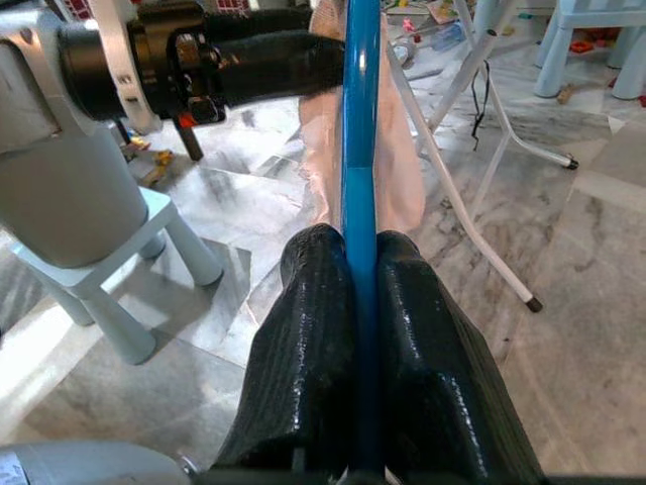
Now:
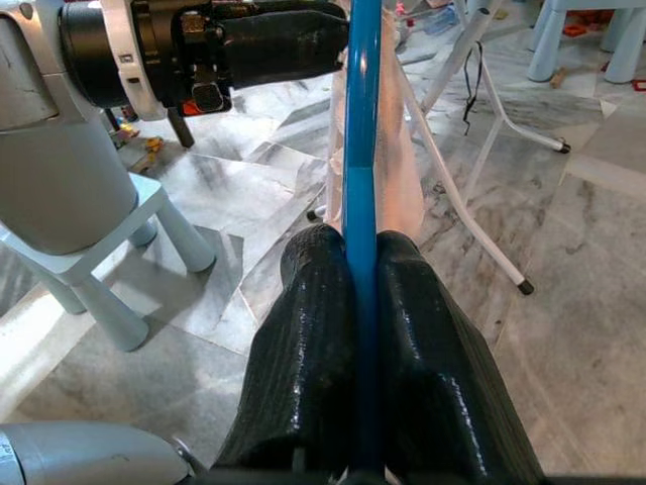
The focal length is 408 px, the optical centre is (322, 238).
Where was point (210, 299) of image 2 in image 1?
[217, 313]
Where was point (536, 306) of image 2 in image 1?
[545, 324]
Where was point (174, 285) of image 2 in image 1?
[181, 298]
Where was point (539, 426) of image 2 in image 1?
[549, 449]
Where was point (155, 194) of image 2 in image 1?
[165, 208]
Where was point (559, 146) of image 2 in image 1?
[567, 162]
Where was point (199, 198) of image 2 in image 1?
[207, 211]
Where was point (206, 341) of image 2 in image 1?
[212, 354]
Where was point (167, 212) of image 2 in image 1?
[175, 225]
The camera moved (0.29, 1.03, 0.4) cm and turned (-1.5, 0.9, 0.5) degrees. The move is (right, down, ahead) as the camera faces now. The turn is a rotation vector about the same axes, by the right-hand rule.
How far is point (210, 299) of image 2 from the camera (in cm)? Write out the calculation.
Same point in image 1: (217, 313)
Lens distortion: small
With the camera's turn undone = (217, 313) rotated by (1.5, -0.9, -0.5) degrees = (211, 303)
Disparity in y = 303 − 299 = 4 px, too small to triangulate
Depth ≈ 109.7 cm
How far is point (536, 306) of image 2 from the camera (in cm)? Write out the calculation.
Same point in image 1: (545, 324)
Lens distortion: small
With the camera's turn undone = (545, 324) rotated by (1.5, -0.9, -0.5) degrees = (536, 310)
Disparity in y = 310 − 306 = 4 px, too small to triangulate
Depth ≈ 93.5 cm
